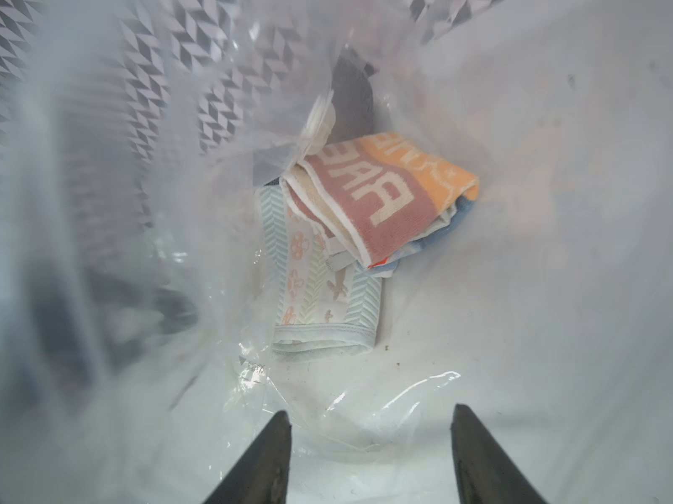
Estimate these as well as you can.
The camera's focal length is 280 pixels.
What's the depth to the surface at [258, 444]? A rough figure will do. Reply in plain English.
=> 7 centimeters or so.
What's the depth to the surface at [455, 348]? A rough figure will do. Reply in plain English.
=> Close to 22 centimeters.
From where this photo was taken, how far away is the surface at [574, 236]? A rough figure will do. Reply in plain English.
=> That's 21 centimeters.
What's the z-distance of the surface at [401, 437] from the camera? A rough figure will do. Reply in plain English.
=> 22 centimeters.
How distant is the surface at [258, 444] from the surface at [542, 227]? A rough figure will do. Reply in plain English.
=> roughly 24 centimeters
